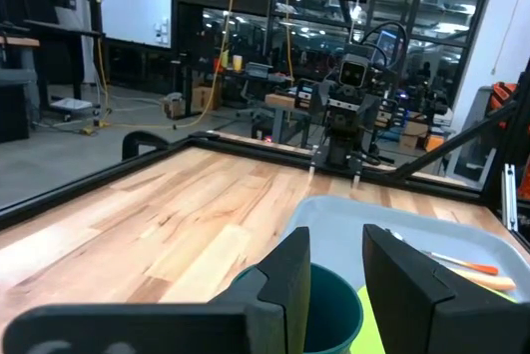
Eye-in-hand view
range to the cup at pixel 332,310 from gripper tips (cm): 13
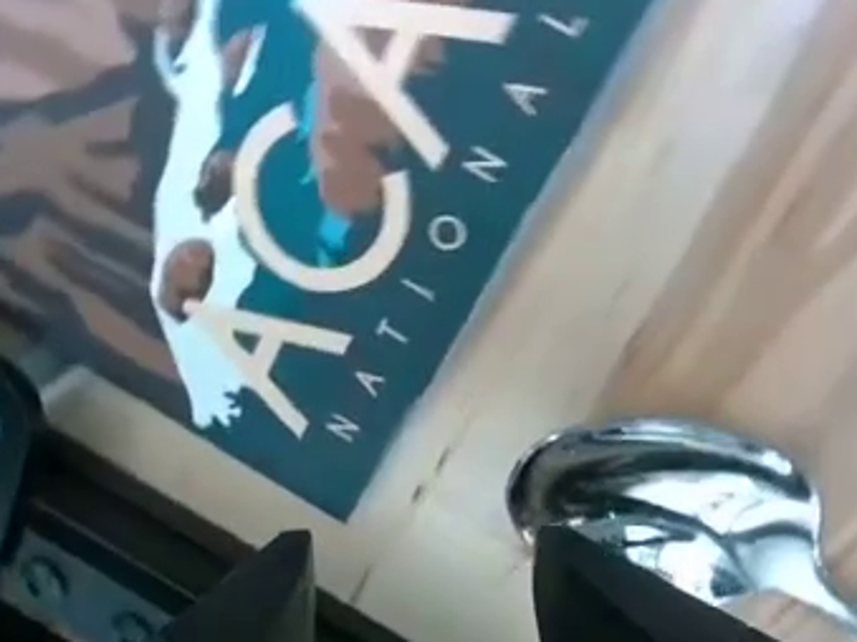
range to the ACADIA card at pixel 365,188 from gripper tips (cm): 6
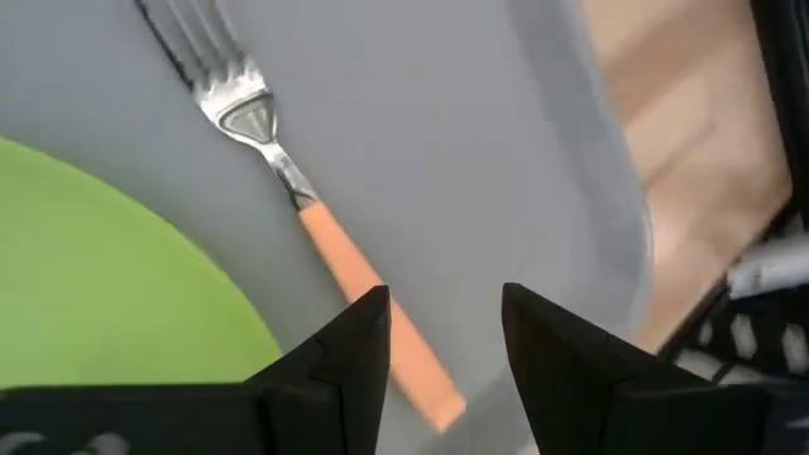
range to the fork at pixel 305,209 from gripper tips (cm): 7
